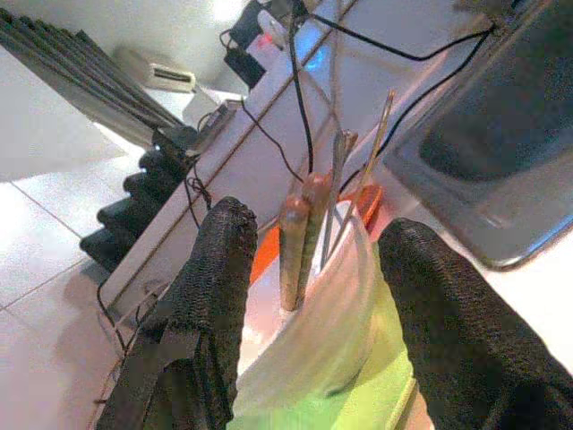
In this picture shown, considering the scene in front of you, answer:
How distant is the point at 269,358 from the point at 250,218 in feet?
0.297

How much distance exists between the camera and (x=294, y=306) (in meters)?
0.163

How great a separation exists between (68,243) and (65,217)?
9.0 cm

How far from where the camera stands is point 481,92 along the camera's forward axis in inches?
19.76

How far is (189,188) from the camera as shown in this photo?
0.667 m

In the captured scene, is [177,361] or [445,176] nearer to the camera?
[177,361]

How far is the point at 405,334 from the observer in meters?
0.090

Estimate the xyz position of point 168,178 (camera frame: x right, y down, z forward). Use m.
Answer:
(-0.251, -0.080, 0.743)

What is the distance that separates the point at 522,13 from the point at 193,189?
56.9 centimetres

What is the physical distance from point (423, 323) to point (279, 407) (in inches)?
5.46

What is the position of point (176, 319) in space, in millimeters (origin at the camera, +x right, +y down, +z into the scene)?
(-20, 18, 64)

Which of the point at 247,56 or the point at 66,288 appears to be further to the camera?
the point at 66,288

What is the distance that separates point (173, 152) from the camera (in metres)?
0.703

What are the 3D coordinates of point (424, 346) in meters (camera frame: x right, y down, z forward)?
(0.029, 0.028, 0.078)

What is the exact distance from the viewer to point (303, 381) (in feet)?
0.595

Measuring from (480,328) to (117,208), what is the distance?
32.69 inches

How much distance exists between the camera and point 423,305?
0.260ft

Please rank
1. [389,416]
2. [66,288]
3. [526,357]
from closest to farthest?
[526,357]
[389,416]
[66,288]

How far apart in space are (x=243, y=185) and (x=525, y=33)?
0.481m

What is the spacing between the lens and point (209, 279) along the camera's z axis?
72 mm

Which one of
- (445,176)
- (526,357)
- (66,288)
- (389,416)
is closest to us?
(526,357)

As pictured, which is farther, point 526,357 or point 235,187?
point 235,187

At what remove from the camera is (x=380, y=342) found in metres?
0.210
